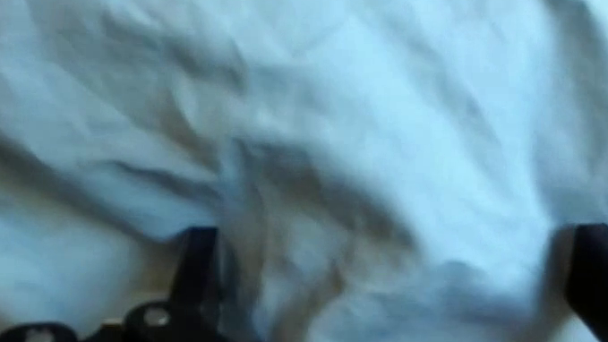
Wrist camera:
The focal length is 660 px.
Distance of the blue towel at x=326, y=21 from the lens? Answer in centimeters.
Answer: About 14.2 centimeters
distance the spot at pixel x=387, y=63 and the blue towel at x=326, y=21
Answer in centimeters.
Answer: About 1.6 centimeters
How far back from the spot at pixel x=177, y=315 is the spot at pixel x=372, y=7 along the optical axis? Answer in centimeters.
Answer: About 3.1 centimeters
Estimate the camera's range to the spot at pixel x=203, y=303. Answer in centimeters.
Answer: About 12.7 centimeters
